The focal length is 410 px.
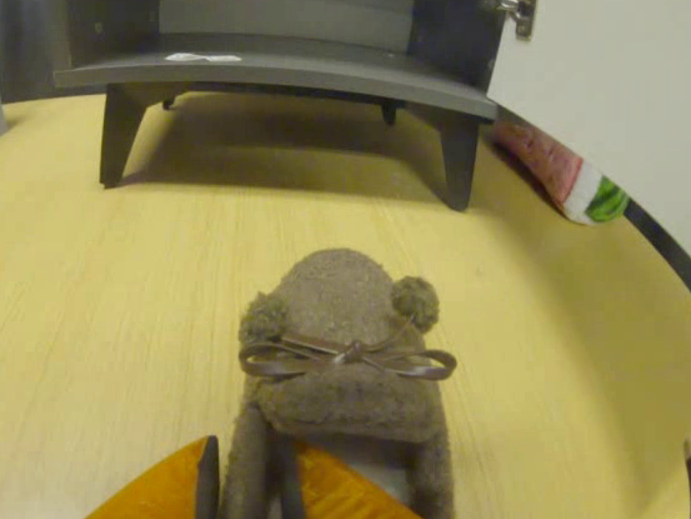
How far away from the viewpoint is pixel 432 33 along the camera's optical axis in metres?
0.429

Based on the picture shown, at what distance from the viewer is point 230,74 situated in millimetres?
251

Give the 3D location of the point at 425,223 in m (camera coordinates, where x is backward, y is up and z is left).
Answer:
(-0.356, 0.037, -0.071)

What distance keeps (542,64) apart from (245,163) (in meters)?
0.292

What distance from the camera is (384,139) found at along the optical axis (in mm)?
521

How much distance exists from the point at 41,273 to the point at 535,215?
0.473 meters

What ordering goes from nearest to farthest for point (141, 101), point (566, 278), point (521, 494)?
point (521, 494) → point (141, 101) → point (566, 278)

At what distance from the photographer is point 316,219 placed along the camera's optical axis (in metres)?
0.324

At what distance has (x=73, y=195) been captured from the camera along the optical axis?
0.293 m

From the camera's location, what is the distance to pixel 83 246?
0.242m

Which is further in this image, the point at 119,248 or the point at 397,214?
the point at 397,214

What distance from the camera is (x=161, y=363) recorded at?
0.183 meters

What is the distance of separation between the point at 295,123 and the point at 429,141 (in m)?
0.190

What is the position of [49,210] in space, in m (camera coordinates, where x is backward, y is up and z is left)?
(-0.270, 0.052, 0.237)

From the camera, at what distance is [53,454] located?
0.125 metres

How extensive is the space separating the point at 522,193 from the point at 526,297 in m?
0.238

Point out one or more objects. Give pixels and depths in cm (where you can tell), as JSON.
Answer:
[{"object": "fuzzy brown shoe", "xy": [343, 347]}, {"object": "shoe cabinet", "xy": [285, 59], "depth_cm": 29.1}, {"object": "metal hinge", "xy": [520, 9]}]

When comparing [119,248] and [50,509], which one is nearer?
[50,509]
